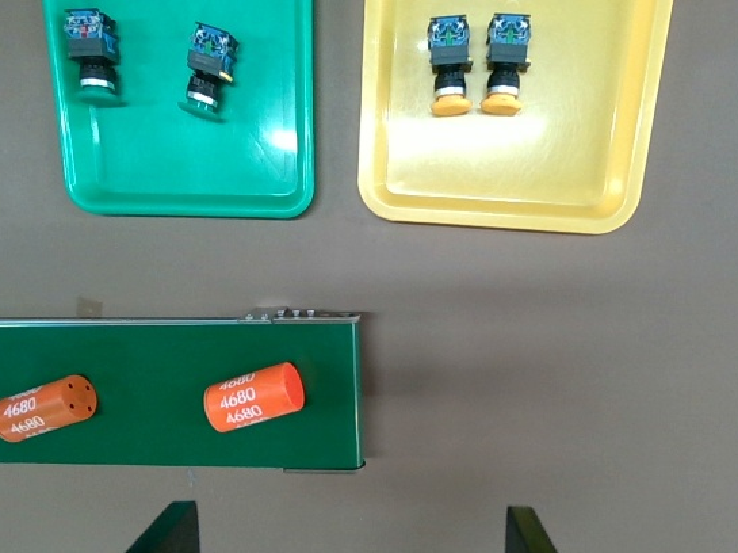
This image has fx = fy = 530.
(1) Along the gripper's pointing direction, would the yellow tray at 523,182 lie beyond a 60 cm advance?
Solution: Nope
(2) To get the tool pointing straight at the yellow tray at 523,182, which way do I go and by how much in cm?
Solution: Right: 14.4 cm and up: 16.1 cm
